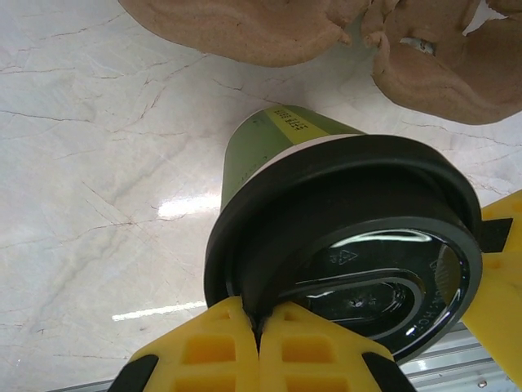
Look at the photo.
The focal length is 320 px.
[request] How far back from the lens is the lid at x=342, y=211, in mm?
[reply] 72 millimeters
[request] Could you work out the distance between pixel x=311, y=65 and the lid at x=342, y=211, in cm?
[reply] 12.7 centimeters
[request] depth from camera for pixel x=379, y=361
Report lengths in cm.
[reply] 6.0 centimeters
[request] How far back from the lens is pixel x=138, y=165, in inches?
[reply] 7.4 inches
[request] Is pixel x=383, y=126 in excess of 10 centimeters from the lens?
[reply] Yes
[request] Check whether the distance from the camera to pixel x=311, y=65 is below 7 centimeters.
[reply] No
